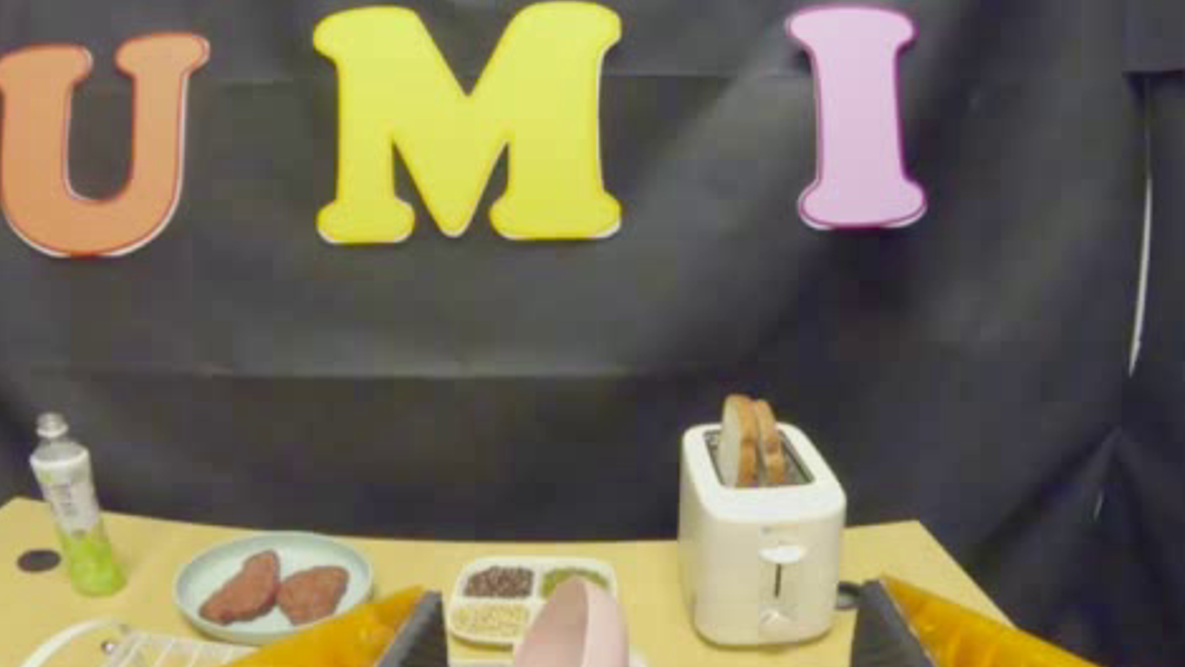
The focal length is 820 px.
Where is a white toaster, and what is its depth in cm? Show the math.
Position in the image: (754, 529)
Edges: (680, 535), (840, 535)
Span in the image = 840 - 680 = 160 px
Physical span ~ 13.2 cm
Depth = focal length * physical span / span in the image = 820 * 13.2 / 160 = 67.7 cm
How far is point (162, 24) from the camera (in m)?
0.802
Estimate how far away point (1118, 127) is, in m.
0.964
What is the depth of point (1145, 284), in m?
0.981
